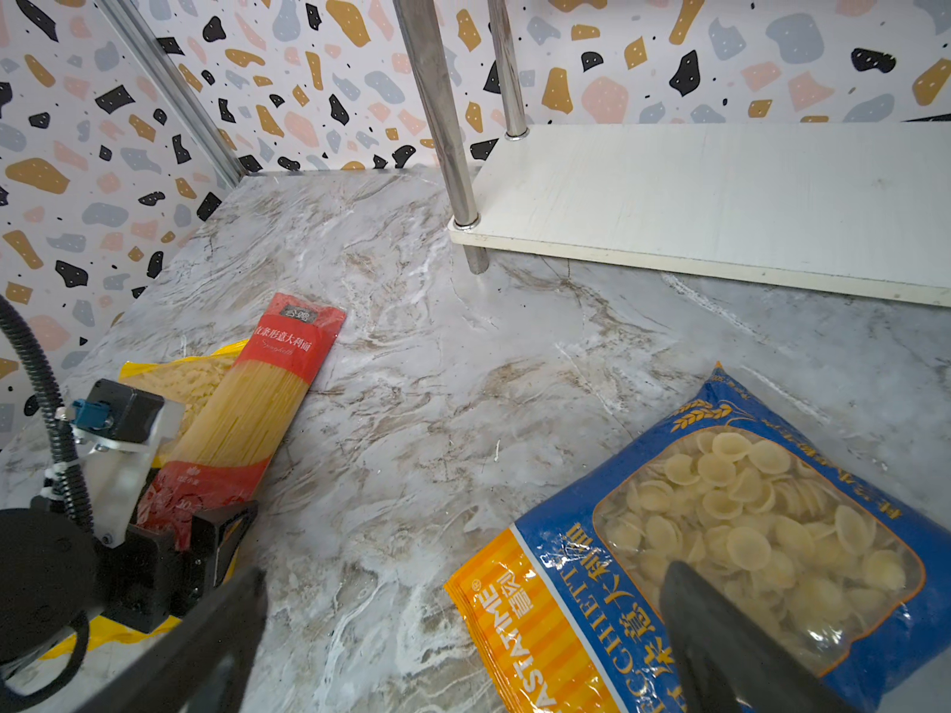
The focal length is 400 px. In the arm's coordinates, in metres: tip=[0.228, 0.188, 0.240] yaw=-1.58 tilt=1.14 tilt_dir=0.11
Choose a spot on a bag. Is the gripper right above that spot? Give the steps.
Bag: pixel (861, 585)
Spot straight below the gripper: (544, 650)
Error right in the picture ≈ 0.169 m
Error up in the picture ≈ 0.020 m
Picture right, in the arm's axes = (cos(yaw), sin(yaw)) = (cos(-1.58), sin(-1.58)) = (-0.009, -1.000)
Picture up, in the arm's axes = (-sin(yaw), cos(yaw)) = (1.000, -0.009)
Move = error right * picture right + error up * picture up = 0.169 * (-0.009, -1.000) + 0.020 * (1.000, -0.009) = (0.018, -0.169) m
Goal = tip + move = (0.228, 0.188) + (0.018, -0.169) = (0.246, 0.019) m
Distance to move = sqrt(0.018^2 + (-0.169)^2) = 0.170 m
Lined up (within 0.02 m)? 0.170 >= 0.02, so no
